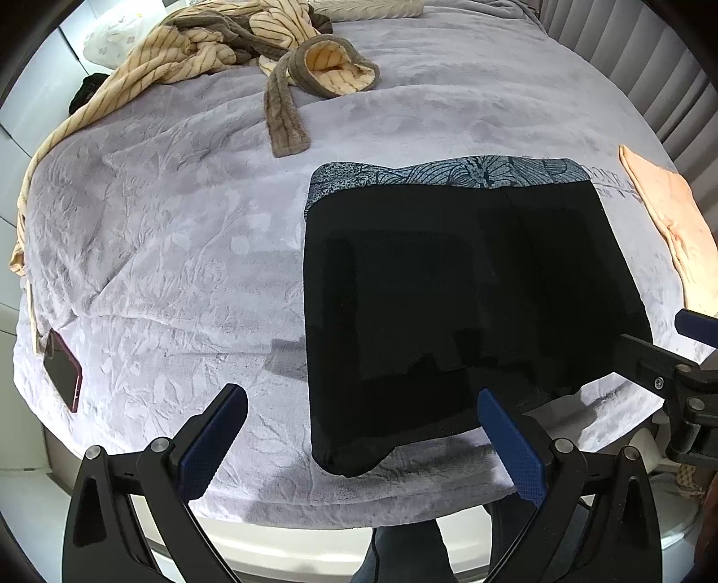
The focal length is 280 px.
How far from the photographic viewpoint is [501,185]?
186mm

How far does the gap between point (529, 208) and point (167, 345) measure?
32.5 cm

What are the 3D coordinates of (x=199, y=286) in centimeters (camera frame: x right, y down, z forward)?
(-14.2, -1.2, 21.9)

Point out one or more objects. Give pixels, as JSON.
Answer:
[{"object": "rumpled cream-and-brown striped robe", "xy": [215, 40]}, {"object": "dark phone", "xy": [62, 369]}]

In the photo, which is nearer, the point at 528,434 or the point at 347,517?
the point at 528,434

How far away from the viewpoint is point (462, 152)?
10.02 inches

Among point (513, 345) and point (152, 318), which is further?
point (152, 318)

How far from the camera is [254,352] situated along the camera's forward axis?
0.669 feet

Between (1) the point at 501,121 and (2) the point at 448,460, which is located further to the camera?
(1) the point at 501,121

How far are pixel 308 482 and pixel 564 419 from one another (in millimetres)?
217

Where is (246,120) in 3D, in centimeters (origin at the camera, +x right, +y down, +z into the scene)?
(-13.9, -22.3, 26.8)

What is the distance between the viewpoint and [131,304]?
0.707ft

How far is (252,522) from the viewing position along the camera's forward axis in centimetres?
17.3

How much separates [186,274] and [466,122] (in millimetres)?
350

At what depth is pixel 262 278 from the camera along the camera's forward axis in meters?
0.219

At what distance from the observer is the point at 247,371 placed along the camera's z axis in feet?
0.657

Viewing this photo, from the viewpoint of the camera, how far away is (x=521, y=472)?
63mm

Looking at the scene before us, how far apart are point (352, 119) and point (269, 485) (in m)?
0.370
